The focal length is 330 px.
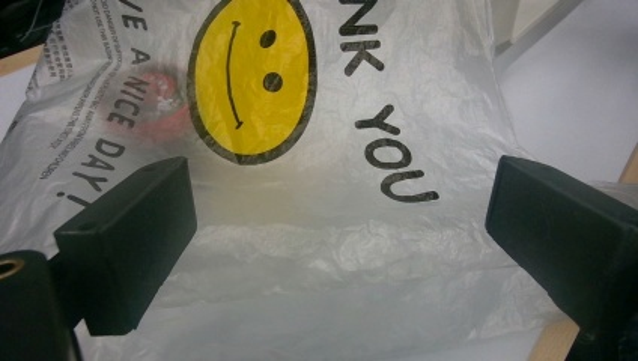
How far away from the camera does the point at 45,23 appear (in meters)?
1.487

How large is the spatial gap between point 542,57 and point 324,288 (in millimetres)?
382

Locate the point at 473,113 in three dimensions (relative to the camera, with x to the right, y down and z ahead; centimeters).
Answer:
(9.8, -4.3, 20.8)

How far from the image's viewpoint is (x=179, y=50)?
213mm

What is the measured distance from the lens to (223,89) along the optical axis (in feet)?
0.692

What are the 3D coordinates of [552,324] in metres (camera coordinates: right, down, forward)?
(0.153, 0.094, 0.211)

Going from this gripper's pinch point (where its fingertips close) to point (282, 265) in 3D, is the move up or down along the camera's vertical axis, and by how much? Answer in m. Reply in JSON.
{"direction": "down", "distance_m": 0.052}

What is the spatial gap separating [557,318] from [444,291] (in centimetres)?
7.4

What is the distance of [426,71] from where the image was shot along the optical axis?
8.40 inches

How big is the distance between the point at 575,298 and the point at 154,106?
0.231 m

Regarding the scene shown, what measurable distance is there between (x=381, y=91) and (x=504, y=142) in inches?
3.24

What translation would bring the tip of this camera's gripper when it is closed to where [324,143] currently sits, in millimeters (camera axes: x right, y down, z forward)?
(-7, -26, 102)

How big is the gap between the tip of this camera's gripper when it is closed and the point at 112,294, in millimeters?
73

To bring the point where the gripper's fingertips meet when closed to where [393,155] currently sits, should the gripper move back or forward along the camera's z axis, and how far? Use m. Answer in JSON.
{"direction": "forward", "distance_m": 0.093}

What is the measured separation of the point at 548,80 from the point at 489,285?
0.267 m

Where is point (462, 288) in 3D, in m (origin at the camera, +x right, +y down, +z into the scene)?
(0.099, 0.074, 0.224)

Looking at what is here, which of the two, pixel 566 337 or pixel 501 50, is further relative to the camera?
pixel 501 50

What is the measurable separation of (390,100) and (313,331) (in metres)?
0.156

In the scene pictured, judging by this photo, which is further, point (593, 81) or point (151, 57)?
point (593, 81)

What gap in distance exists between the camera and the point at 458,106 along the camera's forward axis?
8.27 inches

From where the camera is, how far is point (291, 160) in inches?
8.47

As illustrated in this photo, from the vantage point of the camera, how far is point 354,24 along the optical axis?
0.206 metres

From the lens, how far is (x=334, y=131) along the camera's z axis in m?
0.213

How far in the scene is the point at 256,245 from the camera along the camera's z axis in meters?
0.211
